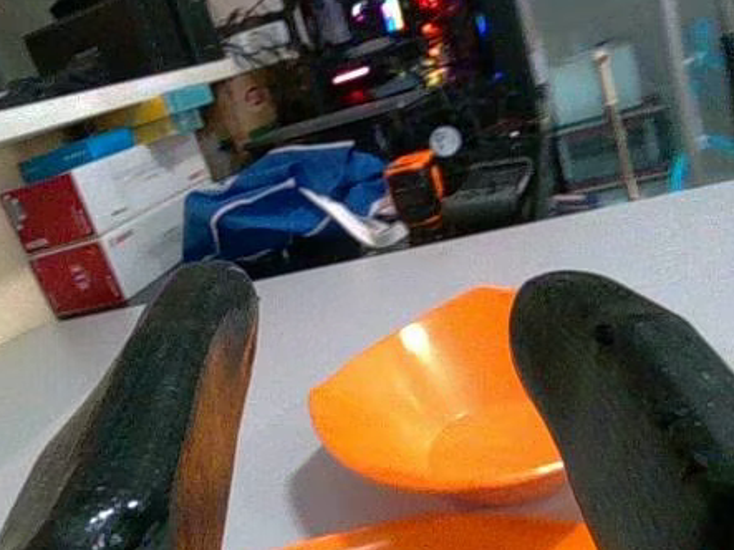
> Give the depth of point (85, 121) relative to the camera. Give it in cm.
about 100.4 cm
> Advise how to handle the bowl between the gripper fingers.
Grip it gently by the rim and keep it level while lifting.
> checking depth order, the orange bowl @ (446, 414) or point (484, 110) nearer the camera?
the orange bowl @ (446, 414)
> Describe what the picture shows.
Two dark gripper fingers reach toward an orange bowl on a pale table, with another orange object at the bottom edge and boxes, a blue bag and other clutter in the background.
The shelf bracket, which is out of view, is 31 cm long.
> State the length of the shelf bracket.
31 cm
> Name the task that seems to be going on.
Picking up an orange bowl
